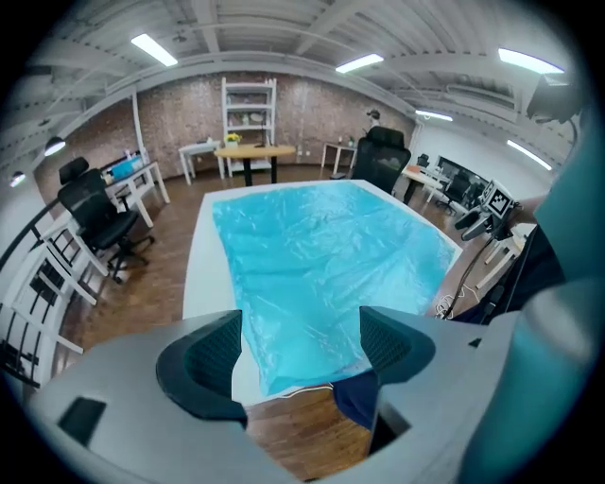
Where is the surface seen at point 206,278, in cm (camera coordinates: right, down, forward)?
(-16.9, 7.4, 22.9)

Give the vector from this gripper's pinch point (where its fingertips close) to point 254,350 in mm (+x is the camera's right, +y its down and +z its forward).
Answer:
(-66, 94, 44)

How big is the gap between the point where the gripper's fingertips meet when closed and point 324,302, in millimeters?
123

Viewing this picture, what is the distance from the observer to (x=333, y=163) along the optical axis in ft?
13.430

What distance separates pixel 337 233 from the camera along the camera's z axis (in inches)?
14.04

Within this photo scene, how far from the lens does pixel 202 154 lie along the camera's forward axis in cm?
275.4

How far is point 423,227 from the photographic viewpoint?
1.407ft

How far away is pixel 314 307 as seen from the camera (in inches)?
8.22

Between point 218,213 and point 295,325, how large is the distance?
0.362 meters

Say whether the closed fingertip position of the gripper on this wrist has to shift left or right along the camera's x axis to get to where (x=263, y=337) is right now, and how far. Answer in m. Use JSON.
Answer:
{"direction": "left", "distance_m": 0.057}

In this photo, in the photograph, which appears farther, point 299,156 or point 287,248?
point 299,156

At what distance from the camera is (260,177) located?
9.347ft

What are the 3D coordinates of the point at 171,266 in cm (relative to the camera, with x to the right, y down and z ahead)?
(-119.6, 26.5, 106.3)

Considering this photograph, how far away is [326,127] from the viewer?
3319 mm

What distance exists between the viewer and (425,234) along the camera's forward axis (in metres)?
0.394

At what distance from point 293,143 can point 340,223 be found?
386.3 cm

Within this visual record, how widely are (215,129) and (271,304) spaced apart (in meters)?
3.927

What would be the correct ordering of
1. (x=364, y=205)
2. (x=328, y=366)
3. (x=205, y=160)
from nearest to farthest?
(x=328, y=366) < (x=364, y=205) < (x=205, y=160)

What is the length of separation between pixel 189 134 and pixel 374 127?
145.21 inches

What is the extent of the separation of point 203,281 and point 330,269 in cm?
23.6

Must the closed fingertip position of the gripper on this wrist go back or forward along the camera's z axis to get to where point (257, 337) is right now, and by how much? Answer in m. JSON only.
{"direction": "forward", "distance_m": 0.058}

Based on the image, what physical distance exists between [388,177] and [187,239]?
2.160m

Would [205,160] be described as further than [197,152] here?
Yes

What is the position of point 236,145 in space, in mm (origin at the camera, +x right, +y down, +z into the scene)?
(-830, -1242, 1619)

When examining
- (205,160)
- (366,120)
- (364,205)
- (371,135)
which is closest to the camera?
(364,205)

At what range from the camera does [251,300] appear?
0.683ft
